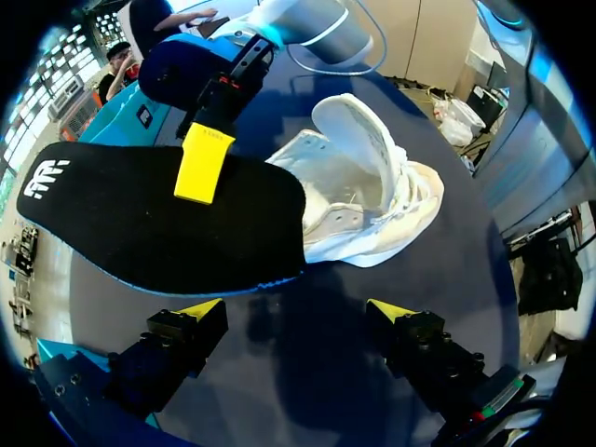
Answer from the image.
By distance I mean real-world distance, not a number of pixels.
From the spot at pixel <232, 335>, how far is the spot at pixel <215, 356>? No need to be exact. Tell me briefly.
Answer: That's roughly 38 mm.
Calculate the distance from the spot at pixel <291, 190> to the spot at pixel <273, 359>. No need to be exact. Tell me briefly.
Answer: It comes to 179 mm.
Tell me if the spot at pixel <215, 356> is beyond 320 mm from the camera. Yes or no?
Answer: No
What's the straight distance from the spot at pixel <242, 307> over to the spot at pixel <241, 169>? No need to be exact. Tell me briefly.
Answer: That's roughly 160 mm.
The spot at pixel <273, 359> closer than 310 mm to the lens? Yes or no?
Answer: Yes
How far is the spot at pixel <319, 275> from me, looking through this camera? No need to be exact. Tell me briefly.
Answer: Somewhere near 217 mm.
